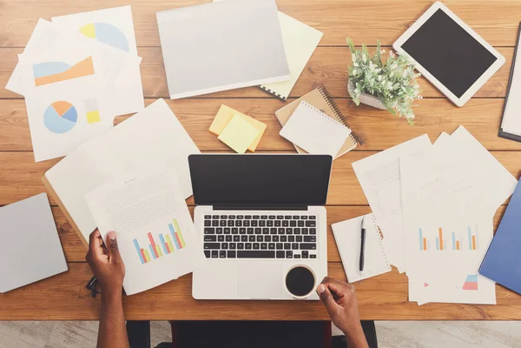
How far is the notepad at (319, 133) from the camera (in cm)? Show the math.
Endpoints: (288, 117), (340, 148)
Physical size ≈ 17.0 cm
Size in pixels = √((340 - 288)² + (148 - 117)²) = 61 px
Focal length ≈ 410 px
Depth = focal length · physical size / size in pixels = 410 · 17.0 / 61 = 114.3 cm
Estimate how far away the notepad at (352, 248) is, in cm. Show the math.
Endpoints: (352, 218), (370, 277)
Physical size ≈ 16.6 cm
Size in pixels = √((370 - 352)² + (277 - 218)²) = 62 px
Depth = focal length · physical size / size in pixels = 410 · 16.6 / 62 = 109.8 cm
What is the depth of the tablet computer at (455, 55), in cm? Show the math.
Endpoints: (414, 22), (483, 85)
Physical size ≈ 27.1 cm
Size in pixels = √((483 - 414)² + (85 - 22)²) = 93 px
Depth = focal length · physical size / size in pixels = 410 · 27.1 / 93 = 119.5 cm
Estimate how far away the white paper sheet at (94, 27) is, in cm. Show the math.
Endpoints: (51, 20), (131, 8)
Physical size ≈ 23.9 cm
Size in pixels = √((131 - 51)² + (20 - 8)²) = 81 px
Depth = focal length · physical size / size in pixels = 410 · 23.9 / 81 = 121.0 cm
